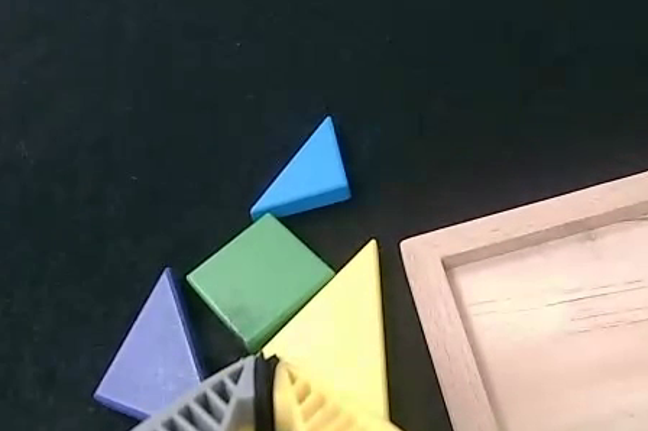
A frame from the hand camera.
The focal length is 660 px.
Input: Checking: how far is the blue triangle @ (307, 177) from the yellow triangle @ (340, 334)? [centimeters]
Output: Close to 6.0 cm.
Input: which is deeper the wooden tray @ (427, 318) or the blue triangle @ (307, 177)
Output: The blue triangle sits farther back.
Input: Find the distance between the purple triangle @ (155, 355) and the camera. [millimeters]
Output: Looks like 197 mm.
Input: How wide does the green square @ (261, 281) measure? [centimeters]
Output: I'd say 3.5 cm.
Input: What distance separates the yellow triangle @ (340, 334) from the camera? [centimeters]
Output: That's 18.7 cm.
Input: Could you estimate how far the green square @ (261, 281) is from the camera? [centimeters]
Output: I'd say 20.0 cm.
